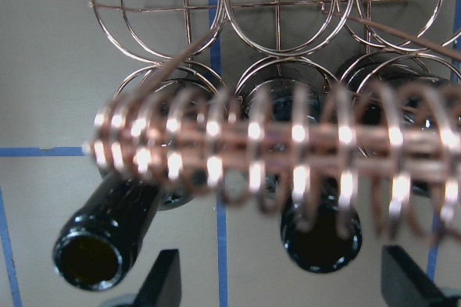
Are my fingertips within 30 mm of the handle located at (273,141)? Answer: Nope.
